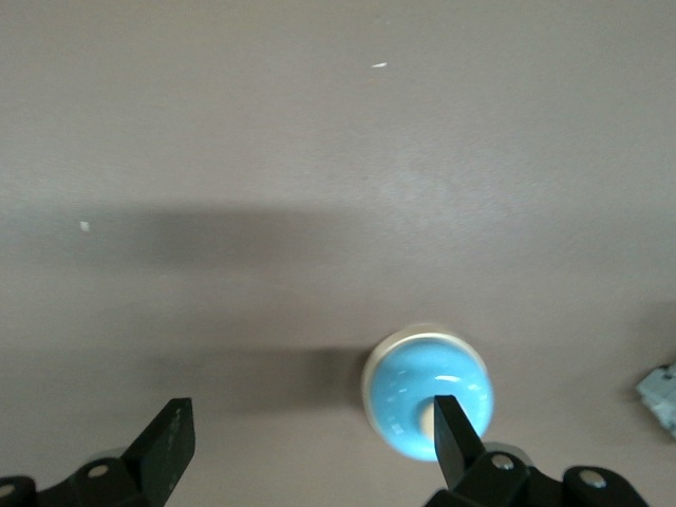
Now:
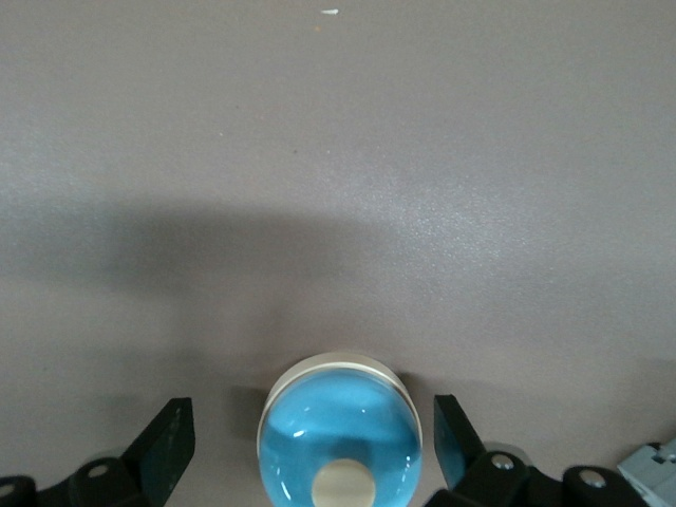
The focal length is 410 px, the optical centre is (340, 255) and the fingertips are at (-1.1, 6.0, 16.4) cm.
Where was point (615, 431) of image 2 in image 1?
[631, 360]
